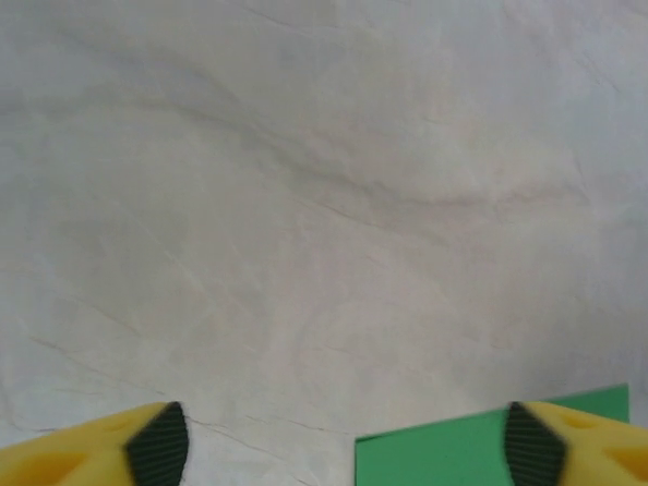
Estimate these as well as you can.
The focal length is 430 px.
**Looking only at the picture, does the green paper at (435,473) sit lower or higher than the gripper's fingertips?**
lower

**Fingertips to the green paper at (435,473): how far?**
~14.4 centimeters

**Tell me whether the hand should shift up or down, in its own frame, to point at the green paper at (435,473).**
down

